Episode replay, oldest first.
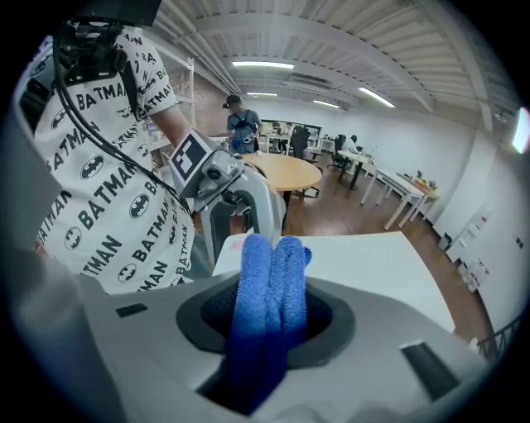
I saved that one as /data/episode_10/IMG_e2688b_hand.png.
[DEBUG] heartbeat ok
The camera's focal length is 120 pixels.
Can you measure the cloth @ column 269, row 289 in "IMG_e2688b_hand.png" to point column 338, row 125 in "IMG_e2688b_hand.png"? 22.5ft
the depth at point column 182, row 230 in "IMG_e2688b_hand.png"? 0.8ft
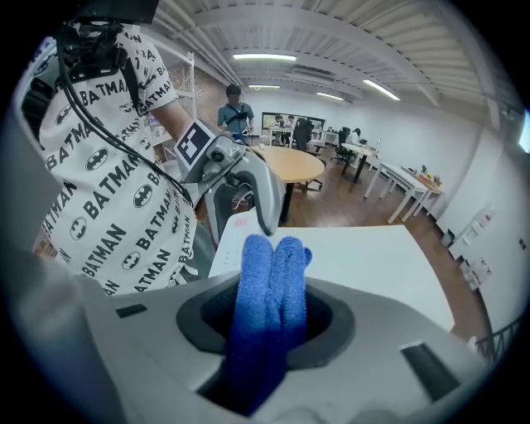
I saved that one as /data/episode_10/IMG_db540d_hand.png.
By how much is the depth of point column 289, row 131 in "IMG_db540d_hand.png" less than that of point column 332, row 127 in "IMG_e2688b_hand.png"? 3.2ft
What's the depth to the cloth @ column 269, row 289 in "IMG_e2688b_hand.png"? 0.2ft
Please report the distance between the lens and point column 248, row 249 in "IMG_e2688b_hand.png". 0.3ft
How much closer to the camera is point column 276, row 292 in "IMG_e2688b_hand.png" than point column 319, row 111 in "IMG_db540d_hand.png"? 13.9ft
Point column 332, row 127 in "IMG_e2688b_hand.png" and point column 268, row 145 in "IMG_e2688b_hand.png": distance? 10.9ft
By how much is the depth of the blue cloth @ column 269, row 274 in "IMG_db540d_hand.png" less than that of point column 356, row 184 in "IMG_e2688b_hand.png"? 9.6ft
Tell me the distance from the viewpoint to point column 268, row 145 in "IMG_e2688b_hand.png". 13.8ft
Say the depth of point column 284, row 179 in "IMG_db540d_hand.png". 2.7ft
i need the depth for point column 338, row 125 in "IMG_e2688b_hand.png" 15.0ft
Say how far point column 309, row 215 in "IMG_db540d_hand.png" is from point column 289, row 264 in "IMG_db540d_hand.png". 5.8ft
